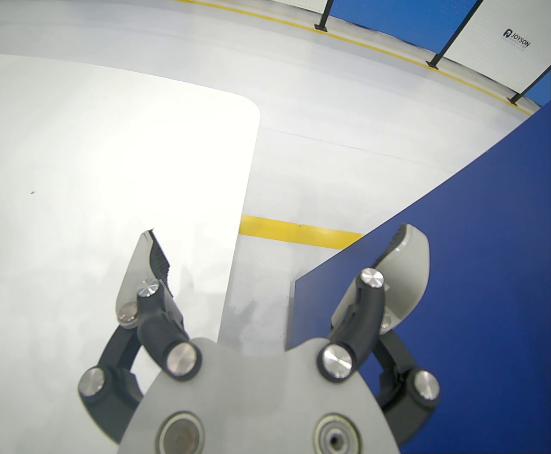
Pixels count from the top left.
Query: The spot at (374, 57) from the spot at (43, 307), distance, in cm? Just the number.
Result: 285.2
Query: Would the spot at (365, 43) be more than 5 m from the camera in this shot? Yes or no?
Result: No
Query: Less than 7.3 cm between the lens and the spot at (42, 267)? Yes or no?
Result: No
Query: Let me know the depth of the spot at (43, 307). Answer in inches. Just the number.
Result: 6.5
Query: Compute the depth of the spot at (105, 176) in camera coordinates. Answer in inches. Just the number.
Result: 9.2
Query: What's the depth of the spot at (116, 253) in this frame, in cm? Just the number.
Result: 19.9
